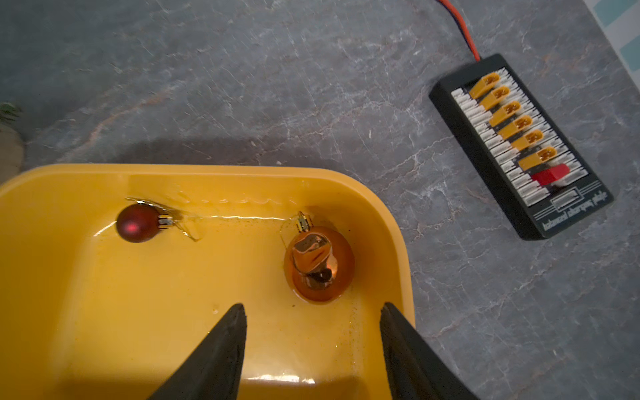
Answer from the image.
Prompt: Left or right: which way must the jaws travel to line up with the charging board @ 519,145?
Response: right

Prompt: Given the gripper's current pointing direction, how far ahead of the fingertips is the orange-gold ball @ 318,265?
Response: 4.8 cm

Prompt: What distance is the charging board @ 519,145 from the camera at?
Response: 17.8 cm

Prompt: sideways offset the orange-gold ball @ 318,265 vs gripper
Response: left: 0.3 cm

